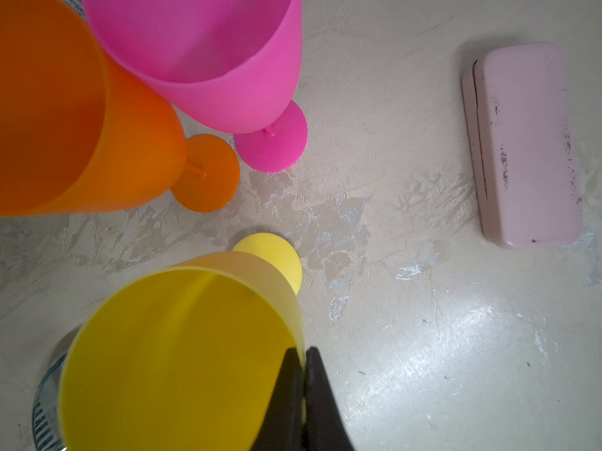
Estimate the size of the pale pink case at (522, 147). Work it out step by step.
Physical size: about 16.4 cm
Edge pixels: (509, 46), (535, 248)
Size in the image = sqrt((535 - 509)^2 + (248 - 46)^2) = 204 px
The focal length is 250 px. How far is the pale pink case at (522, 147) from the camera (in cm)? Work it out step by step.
Distance = focal length * physical size / size in the image = 250 * 16.4 / 204 = 20.1 cm
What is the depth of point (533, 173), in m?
0.215
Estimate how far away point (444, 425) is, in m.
0.243
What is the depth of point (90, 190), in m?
0.100
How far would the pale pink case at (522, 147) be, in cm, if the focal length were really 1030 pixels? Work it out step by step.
Distance = focal length * physical size / size in the image = 1030 * 16.4 / 204 = 82.8 cm
